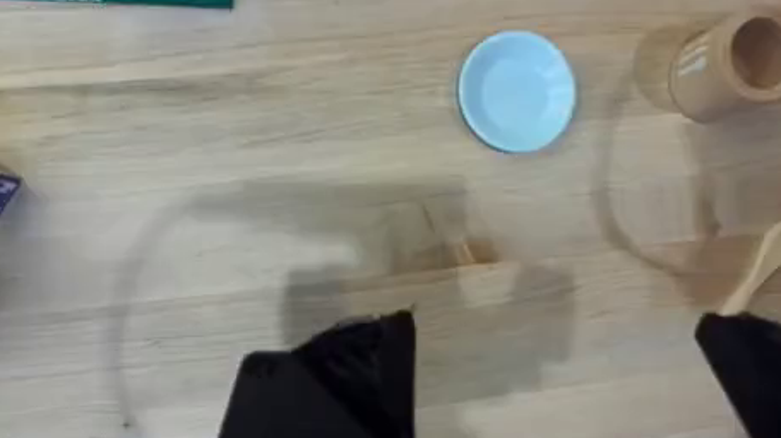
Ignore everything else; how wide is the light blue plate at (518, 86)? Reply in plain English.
To grasp the light blue plate at (518, 86), the gripper must open about 3.1in.
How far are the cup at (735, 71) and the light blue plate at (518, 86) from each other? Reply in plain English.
As the crow flies, the cup at (735, 71) to the light blue plate at (518, 86) is 5.8in.
